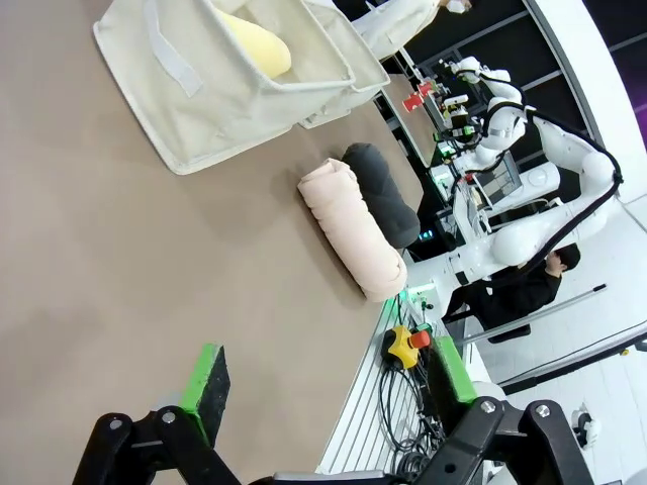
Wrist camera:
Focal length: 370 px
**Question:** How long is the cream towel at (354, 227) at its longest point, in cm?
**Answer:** about 21.4 cm

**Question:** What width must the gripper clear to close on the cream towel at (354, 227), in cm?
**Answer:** about 7.2 cm

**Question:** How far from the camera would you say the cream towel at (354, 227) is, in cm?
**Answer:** about 49.7 cm

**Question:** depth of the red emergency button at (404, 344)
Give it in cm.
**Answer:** about 81.2 cm

